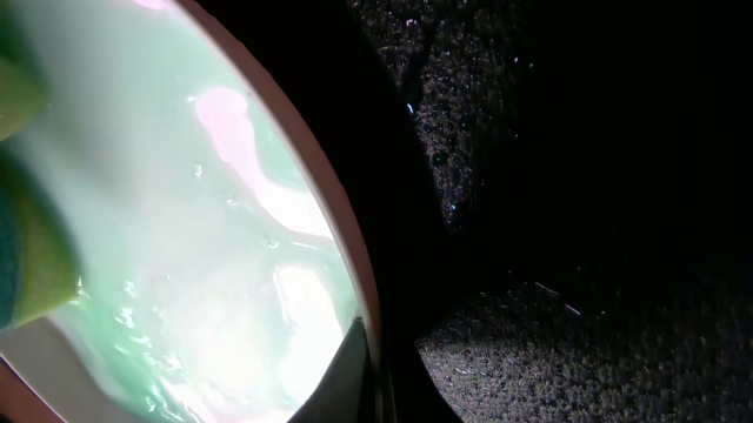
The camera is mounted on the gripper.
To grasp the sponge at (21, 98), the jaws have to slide left.
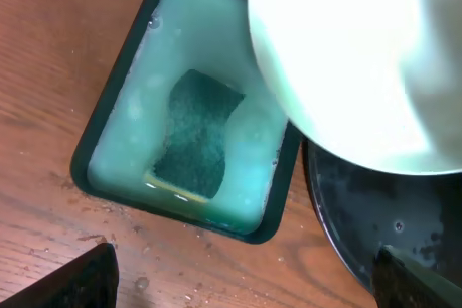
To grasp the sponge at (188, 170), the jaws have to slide left.
